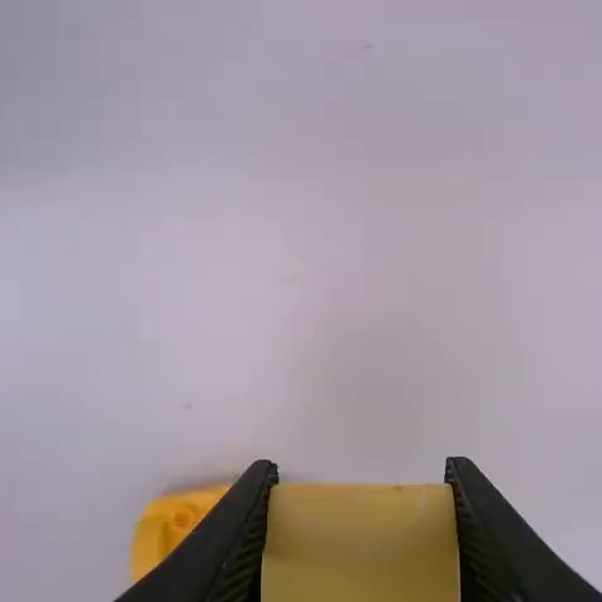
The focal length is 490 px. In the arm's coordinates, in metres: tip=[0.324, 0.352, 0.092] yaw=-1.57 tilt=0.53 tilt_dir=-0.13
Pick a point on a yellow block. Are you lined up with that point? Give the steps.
Yellow block: pixel (363, 553)
Spot straight below the gripper: (367, 487)
Offset right in the image ≈ -0.002 m
Offset up in the image ≈ -0.005 m
Image right, in the arm's axes = (cos(yaw), sin(yaw)) = (cos(-1.57), sin(-1.57)) = (0.001, -1.000)
Image up, in the arm's axes = (-sin(yaw), cos(yaw)) = (1.000, 0.001)
Move = offset right × image right + offset up × image up = -0.002 × (0.001, -1.000) + (-0.005) × (1.000, 0.001) = (-0.005, 0.002) m
Goal = tip + move = (0.324, 0.352) + (-0.005, 0.002) = (0.319, 0.354) m
Distance to move = √((-0.005)² + 0.002²) = 0.005 m
Lined up (within 0.02 m)? 0.005 < 0.02, so yes
